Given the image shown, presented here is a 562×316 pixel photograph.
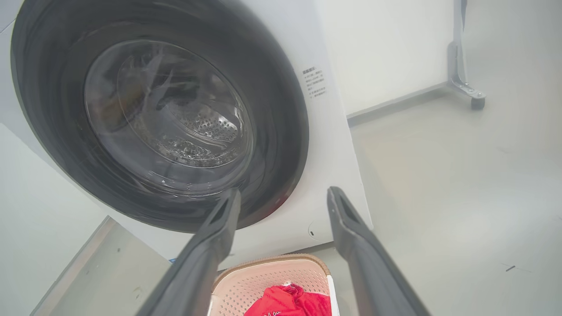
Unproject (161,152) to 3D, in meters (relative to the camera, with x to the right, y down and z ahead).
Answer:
(-0.252, -0.049, 0.451)

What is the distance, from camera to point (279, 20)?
297 millimetres

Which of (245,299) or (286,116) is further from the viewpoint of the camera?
(245,299)

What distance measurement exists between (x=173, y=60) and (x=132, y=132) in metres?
0.172

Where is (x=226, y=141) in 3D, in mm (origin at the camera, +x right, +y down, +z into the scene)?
(-115, -69, 451)

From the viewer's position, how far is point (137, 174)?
1.493 ft

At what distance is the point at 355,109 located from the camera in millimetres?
1028

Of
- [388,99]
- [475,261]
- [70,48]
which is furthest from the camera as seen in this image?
[388,99]

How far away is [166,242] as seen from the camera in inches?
23.65

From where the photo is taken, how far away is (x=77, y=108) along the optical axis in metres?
0.359

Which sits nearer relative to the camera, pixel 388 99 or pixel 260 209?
pixel 260 209

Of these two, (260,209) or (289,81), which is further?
(260,209)

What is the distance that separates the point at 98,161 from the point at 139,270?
68.7 cm

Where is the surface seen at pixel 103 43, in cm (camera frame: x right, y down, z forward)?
(-25.3, -18.8, 29.6)

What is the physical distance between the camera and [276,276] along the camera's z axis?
1.764 feet

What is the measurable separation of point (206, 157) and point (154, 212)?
6.64 inches

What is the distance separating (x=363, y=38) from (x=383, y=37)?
77mm

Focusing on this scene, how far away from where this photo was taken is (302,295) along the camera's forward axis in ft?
1.667

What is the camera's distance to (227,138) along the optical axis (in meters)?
0.446

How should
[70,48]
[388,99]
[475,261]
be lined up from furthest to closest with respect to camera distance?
[388,99]
[475,261]
[70,48]

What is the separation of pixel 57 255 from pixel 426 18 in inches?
80.26

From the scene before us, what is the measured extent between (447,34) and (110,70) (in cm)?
113.4

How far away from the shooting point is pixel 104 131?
39.7cm
